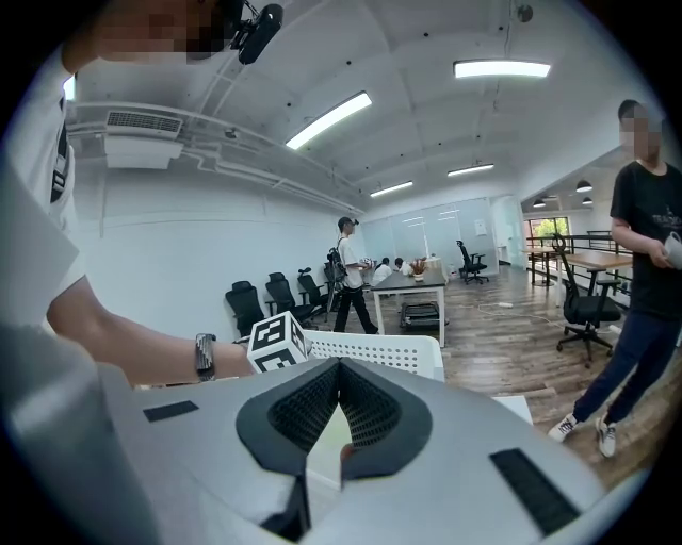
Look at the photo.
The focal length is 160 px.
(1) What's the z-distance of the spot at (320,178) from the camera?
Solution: approximately 382 cm
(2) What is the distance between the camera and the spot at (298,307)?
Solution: approximately 284 cm
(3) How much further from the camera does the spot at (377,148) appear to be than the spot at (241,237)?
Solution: approximately 82 cm
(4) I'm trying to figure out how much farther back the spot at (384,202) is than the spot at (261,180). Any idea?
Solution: approximately 279 cm
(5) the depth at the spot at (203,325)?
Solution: approximately 172 cm
